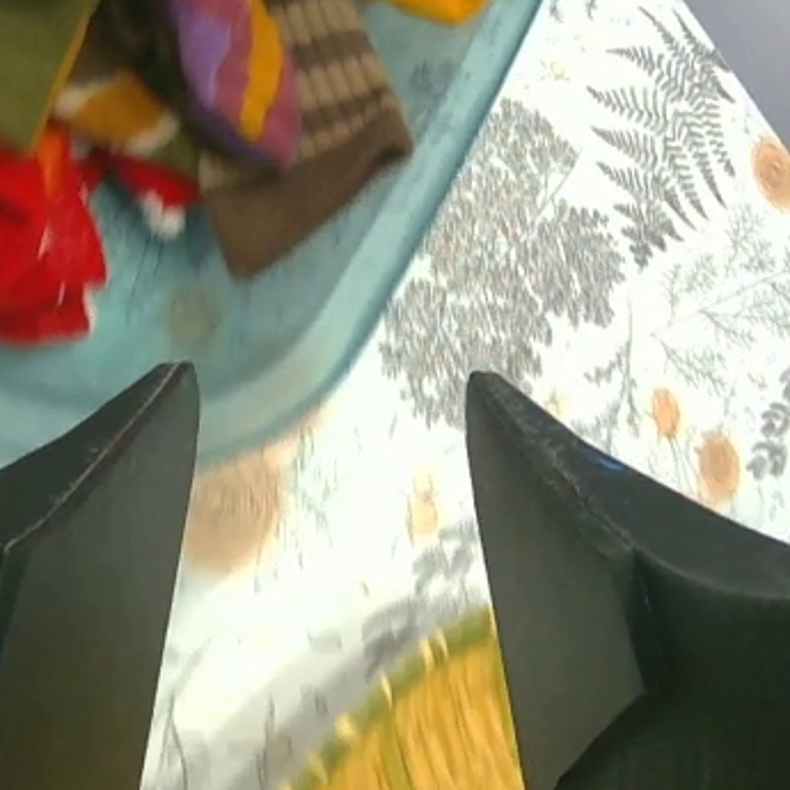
| forward gap from the fingertips along the gripper's axis to the blue tub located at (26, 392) | 5.7 centimeters. |
| the blue tub lateral offset from jaws | 8.7 centimeters left. |
| lens-to-woven yellow tray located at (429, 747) distance | 27.8 centimeters. |
| lateral correction for the woven yellow tray | Right. |
